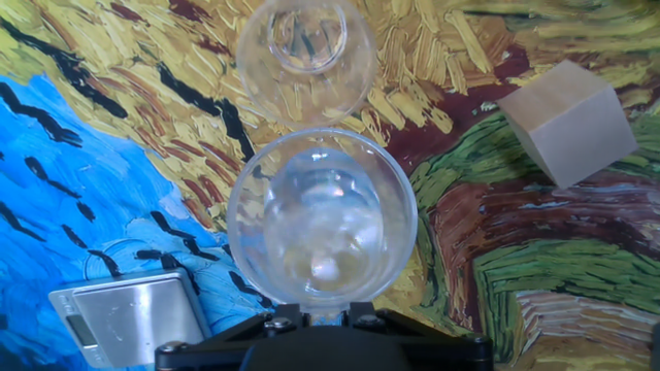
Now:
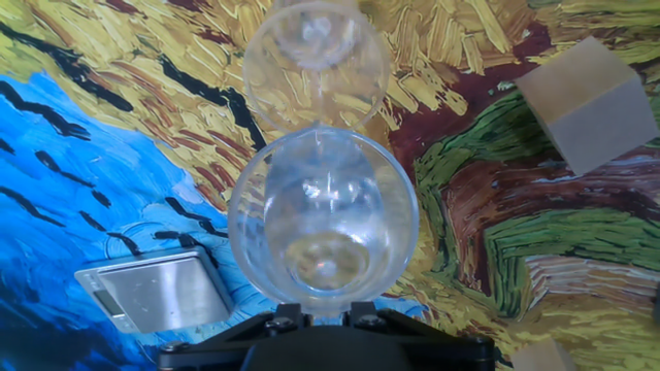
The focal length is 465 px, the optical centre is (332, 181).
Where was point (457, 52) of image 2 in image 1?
[441, 70]
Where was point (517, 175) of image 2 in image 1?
[503, 200]
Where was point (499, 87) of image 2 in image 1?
[482, 107]
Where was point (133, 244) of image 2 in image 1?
[113, 264]
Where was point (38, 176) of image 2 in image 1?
[25, 184]
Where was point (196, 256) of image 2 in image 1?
[178, 277]
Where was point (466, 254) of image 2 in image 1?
[456, 285]
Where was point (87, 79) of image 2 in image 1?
[85, 84]
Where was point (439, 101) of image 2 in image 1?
[425, 118]
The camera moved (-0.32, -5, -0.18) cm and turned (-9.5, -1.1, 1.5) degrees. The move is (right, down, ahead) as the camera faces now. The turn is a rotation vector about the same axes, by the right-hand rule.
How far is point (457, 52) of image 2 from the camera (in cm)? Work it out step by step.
Match in image 1: (441, 70)
Lens distortion: small
With the camera's turn undone = (441, 70) rotated by (9.5, 1.1, -1.5) degrees = (453, -20)
Disparity in y = -20 - 52 = -72 px
Pixels from centre = -20 - 181 = -201 px
Depth = (focal length * move down - pixels from centre * move ahead) / disparity = (465 * (-5) - (-201) * (-0.18)) / (-72) = (-2325 - 36.18) / (-72) = -2361.18 / (-72) = 32.8 cm
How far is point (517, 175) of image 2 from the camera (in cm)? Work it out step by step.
Match in image 1: (503, 200)
Lens distortion: small
With the camera's turn undone = (503, 200) rotated by (9.5, 1.1, -1.5) degrees = (514, 118)
Disparity in y = 118 - 175 = -57 px
Pixels from centre = 118 - 181 = -63 px
Depth = (focal length * move down - pixels from centre * move ahead) / disparity = (465 * (-5) - (-63) * (-0.18)) / (-57) = (-2325 - 11.34) / (-57) = -2336.34 / (-57) = 41.0 cm
